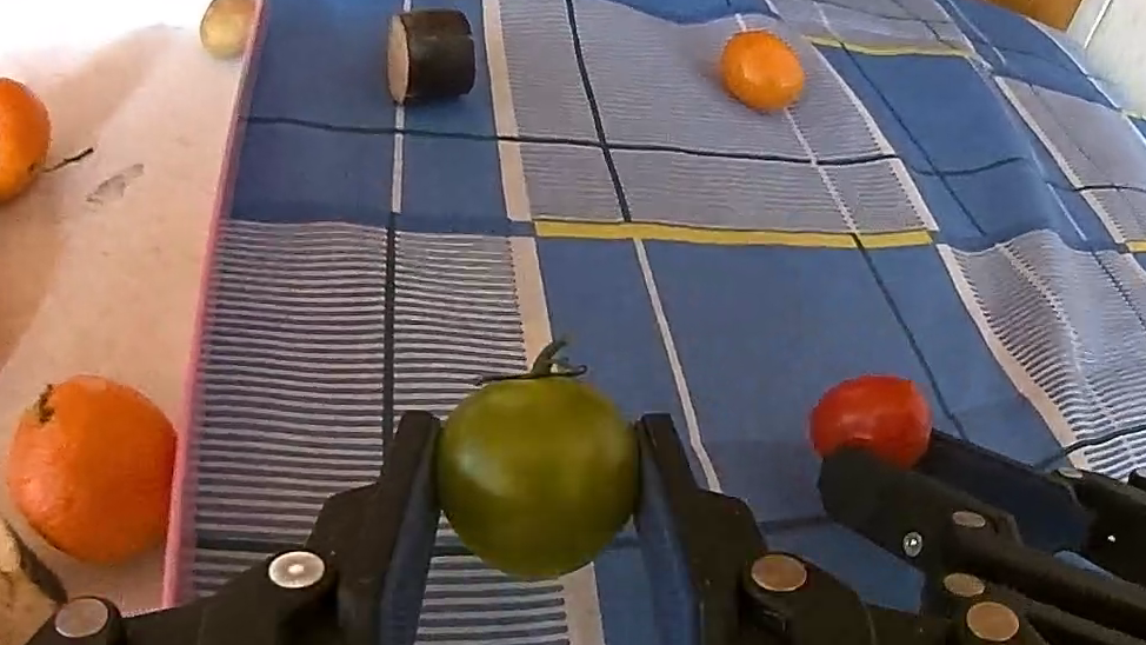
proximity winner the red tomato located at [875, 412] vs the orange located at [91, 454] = The orange
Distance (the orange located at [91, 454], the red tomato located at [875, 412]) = 0.171 m
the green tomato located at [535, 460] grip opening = 0.032 m
